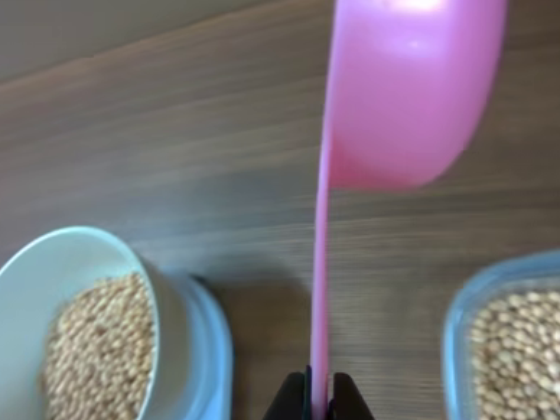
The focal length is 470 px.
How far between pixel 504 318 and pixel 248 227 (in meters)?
0.212

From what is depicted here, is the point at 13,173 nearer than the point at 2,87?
Yes

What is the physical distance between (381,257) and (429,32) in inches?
10.19

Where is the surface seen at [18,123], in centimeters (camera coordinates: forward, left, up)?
(57.4, 30.4, 10.1)

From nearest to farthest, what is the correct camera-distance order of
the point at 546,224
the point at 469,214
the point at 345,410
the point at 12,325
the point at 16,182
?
the point at 345,410 → the point at 546,224 → the point at 469,214 → the point at 12,325 → the point at 16,182

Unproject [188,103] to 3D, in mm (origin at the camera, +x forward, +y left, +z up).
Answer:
(466, 87, 103)

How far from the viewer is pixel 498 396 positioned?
0.777 feet

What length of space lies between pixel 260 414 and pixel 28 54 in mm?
486

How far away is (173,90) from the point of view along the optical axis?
0.481 metres

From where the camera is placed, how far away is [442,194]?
1.078ft

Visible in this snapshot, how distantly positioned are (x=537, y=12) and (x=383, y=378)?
293 mm

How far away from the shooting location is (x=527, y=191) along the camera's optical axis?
30.3 cm

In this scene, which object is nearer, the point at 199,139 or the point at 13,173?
the point at 199,139

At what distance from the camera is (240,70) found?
1.478 ft

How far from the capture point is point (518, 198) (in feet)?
0.999

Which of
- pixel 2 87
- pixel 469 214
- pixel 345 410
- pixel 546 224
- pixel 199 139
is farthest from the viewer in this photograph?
pixel 2 87

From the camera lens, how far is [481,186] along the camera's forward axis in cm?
31.8

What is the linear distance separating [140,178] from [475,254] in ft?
1.026

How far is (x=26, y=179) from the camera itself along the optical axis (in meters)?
0.535

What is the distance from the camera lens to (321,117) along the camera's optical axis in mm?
394

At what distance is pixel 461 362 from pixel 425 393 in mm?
78

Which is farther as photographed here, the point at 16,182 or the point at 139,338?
the point at 16,182

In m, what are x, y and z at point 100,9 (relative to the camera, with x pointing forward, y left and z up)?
(0.491, 0.179, 0.201)
